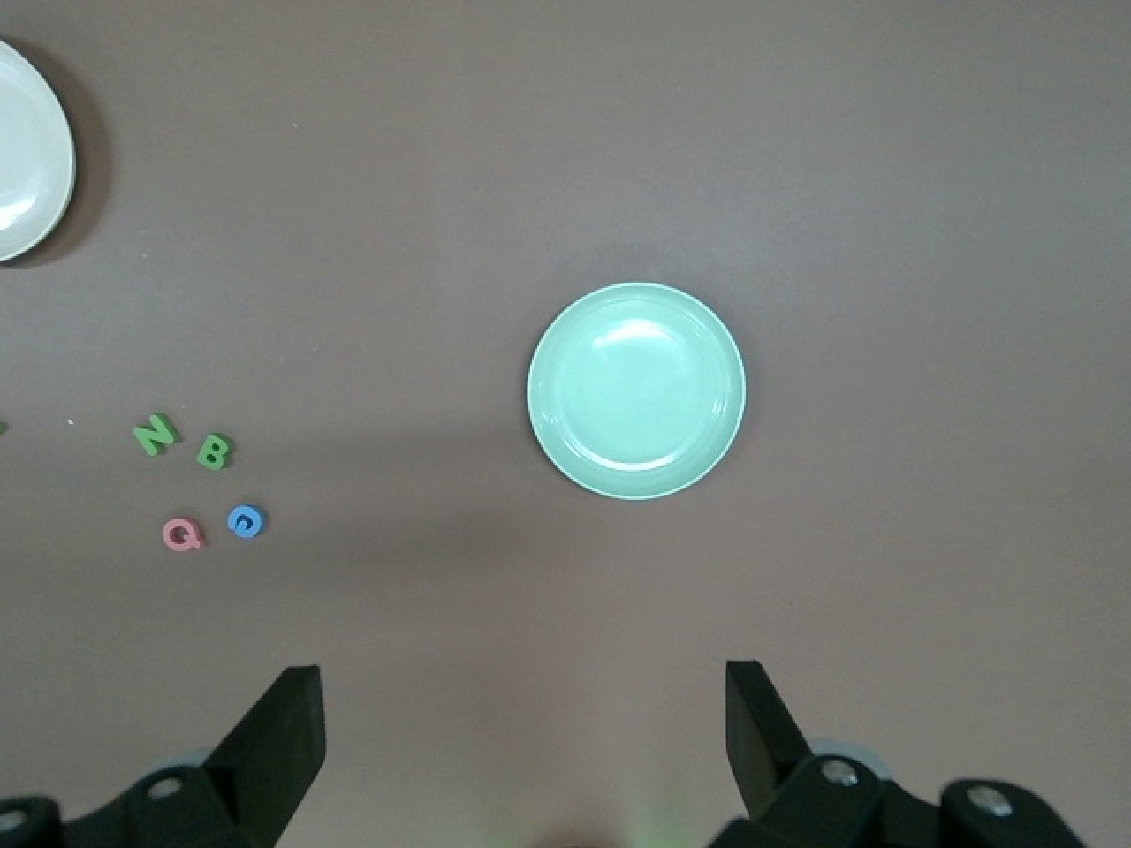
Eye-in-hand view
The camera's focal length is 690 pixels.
(1) Which direction of camera yaw, left or right, would bring the green letter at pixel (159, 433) closer to the middle of the image?
Solution: left
(2) Relative to the green letter, is the camera's pointing error a rightward one?
Solution: yes
